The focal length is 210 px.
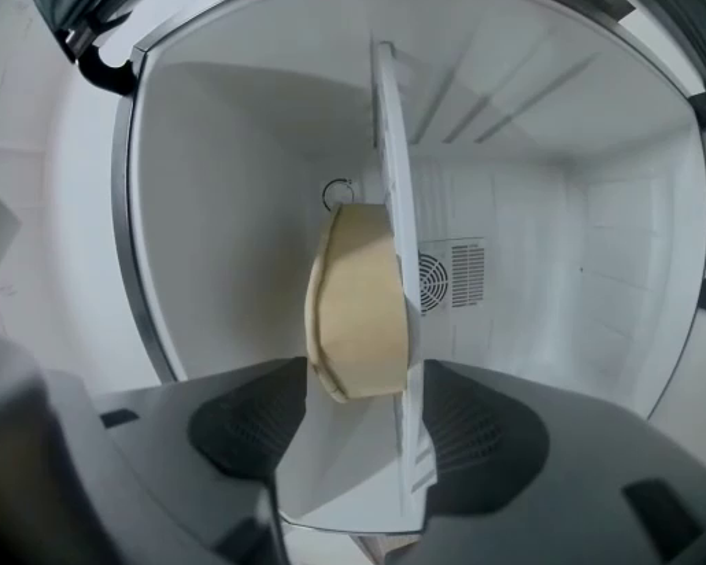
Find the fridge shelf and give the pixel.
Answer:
[392, 195]

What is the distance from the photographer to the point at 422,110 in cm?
13.4

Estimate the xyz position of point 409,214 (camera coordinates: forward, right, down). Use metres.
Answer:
(0.089, 0.026, -0.031)

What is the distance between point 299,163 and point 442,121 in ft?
0.55

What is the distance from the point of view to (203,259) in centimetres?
10.6

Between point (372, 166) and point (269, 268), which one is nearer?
point (269, 268)

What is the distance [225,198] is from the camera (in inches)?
4.71

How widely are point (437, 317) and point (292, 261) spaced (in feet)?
0.67

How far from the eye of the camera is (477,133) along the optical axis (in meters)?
0.17

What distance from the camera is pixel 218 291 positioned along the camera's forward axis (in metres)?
0.12

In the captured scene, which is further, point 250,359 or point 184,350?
point 250,359

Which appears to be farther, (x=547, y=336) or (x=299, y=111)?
(x=547, y=336)

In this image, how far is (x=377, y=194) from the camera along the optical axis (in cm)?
25.2

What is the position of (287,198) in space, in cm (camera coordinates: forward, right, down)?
(20.5, -7.1, -8.9)

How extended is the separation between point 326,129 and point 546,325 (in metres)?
0.41

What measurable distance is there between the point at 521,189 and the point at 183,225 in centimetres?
36.0

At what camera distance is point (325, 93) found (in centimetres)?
11.1

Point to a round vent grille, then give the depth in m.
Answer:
(433, 281), 0.261 m

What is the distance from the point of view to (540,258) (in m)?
0.23
